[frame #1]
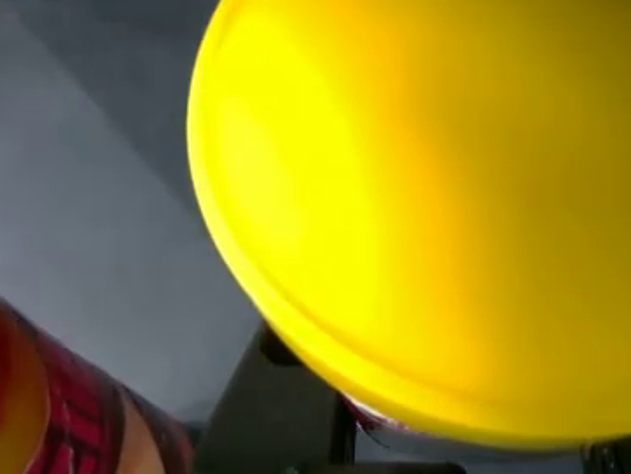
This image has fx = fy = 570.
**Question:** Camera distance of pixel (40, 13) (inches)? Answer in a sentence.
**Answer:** The photo places pixel (40, 13) at a depth of 15.6 in.

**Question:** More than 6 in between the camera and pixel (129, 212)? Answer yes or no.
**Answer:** Yes

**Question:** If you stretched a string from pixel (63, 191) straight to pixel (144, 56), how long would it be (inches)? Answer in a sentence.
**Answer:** The direct distance between pixel (63, 191) and pixel (144, 56) works out to 4.0 in.

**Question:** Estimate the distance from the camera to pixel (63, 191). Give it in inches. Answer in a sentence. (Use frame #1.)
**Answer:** In camera coordinates, pixel (63, 191) has a depth of 12.5 in.

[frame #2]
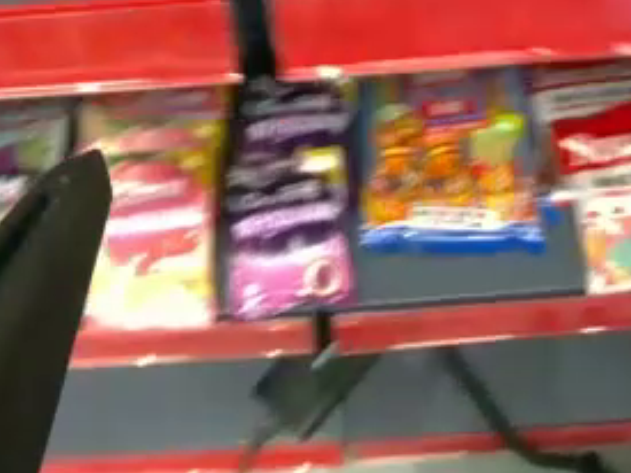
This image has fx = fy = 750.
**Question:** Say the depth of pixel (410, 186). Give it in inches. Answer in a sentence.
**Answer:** The camera is separated from pixel (410, 186) by 26.2 in.

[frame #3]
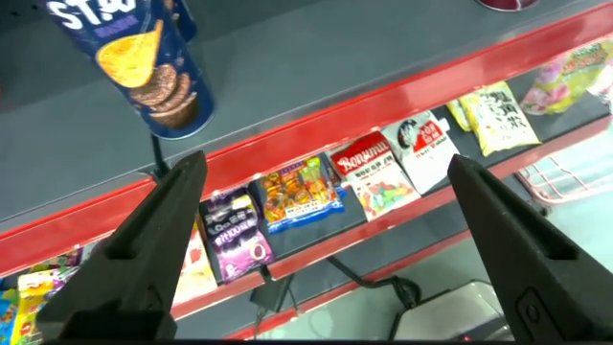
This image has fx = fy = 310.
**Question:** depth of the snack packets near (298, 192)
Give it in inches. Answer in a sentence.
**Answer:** The snack packets near (298, 192) have a depth from the camera of 25.9 in.

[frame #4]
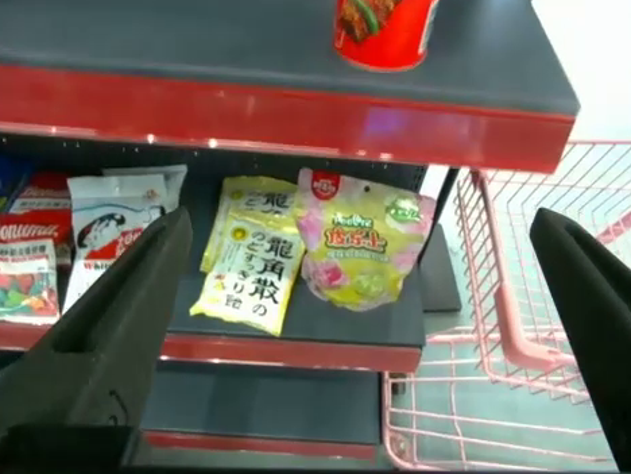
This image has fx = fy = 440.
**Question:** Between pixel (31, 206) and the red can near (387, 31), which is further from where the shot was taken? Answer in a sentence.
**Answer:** Seen from the camera, of the red can near (387, 31) and pixel (31, 206) the further one is pixel (31, 206).

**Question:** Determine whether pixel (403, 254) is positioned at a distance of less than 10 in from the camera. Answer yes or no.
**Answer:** No

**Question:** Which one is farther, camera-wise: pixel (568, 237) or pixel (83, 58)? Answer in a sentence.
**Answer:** In terms of distance to the camera, between pixel (568, 237) and pixel (83, 58) the larger belongs to pixel (83, 58).

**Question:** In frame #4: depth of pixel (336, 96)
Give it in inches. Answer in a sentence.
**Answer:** The camera is separated from pixel (336, 96) by 10.9 in.

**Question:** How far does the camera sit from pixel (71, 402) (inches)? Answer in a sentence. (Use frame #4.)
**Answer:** Pixel (71, 402) sits 2.7 in from the camera.

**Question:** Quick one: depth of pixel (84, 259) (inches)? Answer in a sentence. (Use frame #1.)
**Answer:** The camera is separated from pixel (84, 259) by 11.5 in.

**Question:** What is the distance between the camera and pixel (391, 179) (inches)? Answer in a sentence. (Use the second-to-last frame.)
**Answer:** Relative to the camera, pixel (391, 179) sits at a depth of 26.2 in.

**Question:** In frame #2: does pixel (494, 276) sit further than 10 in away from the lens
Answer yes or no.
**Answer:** Yes

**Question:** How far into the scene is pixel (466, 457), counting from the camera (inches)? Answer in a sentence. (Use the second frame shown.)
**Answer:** As far as I can tell, pixel (466, 457) is 40.7 in from the camera.

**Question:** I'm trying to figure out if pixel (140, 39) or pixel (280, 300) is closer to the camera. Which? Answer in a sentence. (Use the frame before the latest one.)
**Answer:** Comparing pixel (140, 39) with pixel (280, 300), the nearer to the camera is pixel (140, 39).

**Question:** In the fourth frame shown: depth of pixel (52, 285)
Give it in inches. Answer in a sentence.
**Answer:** Pixel (52, 285) has a depth from the camera of 24.5 in.

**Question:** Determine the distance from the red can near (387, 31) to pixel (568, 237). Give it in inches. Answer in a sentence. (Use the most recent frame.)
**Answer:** A straight line from the red can near (387, 31) to pixel (568, 237) would be 7.9 in long.

